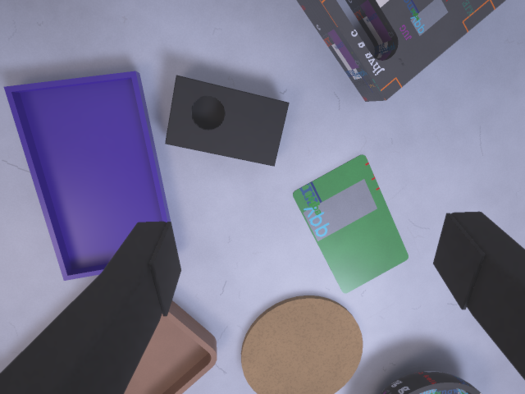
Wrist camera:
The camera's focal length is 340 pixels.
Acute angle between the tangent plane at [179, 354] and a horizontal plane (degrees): 0°
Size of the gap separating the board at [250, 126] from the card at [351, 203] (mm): 25 millimetres
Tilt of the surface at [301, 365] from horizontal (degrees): 0°
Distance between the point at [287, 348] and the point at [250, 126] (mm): 159 millimetres
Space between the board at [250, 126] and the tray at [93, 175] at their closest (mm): 8 millimetres
